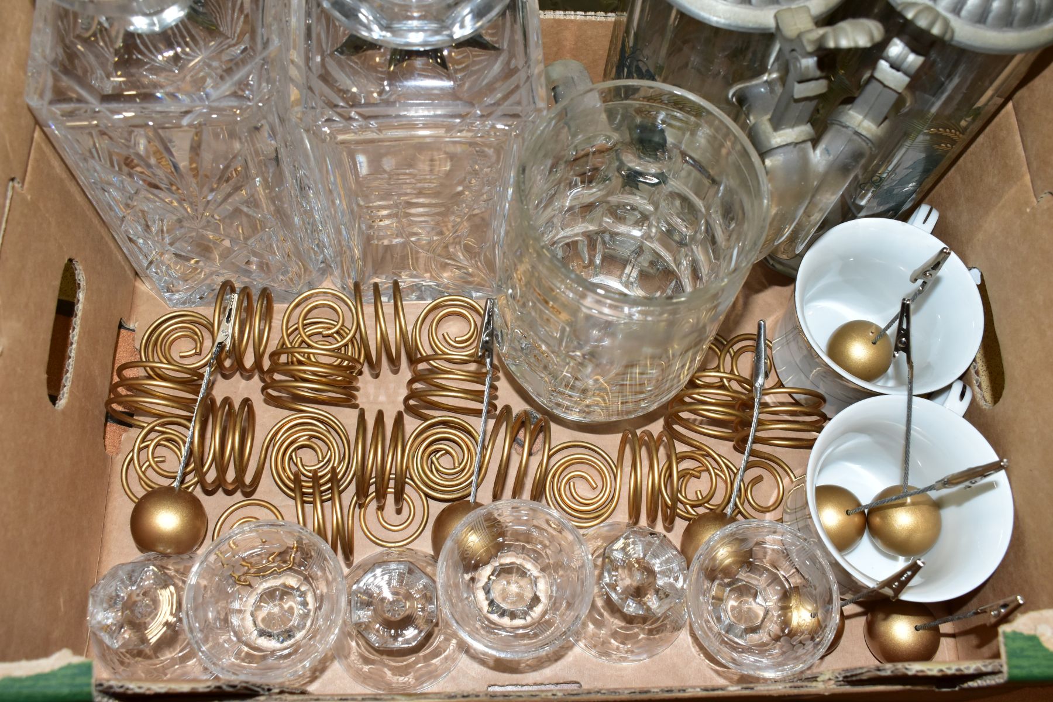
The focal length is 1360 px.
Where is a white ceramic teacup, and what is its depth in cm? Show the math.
Position in the image: (879, 467)
Endpoints: (822, 429), (1000, 562)
Apparent size = sqrt((1000 - 822)**2 + (562 - 429)**2) = 222 px
Real size ~ 9.2 cm
Depth = focal length * real size / apparent size = 1360 * 9.2 / 222 = 56.4 cm
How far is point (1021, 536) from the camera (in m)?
0.55
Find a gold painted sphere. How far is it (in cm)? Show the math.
Position in the image: (168, 521)
Endpoints: (131, 521), (207, 522)
Apparent size = sqrt((207 - 131)**2 + (522 - 521)**2) = 76 px
Real size ~ 3.1 cm
Depth = focal length * real size / apparent size = 1360 * 3.1 / 76 = 55.5 cm
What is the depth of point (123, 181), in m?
0.54
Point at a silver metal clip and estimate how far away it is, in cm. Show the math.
Position in the image: (986, 609)
Endpoints: (915, 628), (1022, 603)
Apparent size = sqrt((1022 - 915)**2 + (628 - 603)**2) = 110 px
Real size ~ 4.2 cm
Depth = focal length * real size / apparent size = 1360 * 4.2 / 110 = 51.9 cm
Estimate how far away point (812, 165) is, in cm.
53.3
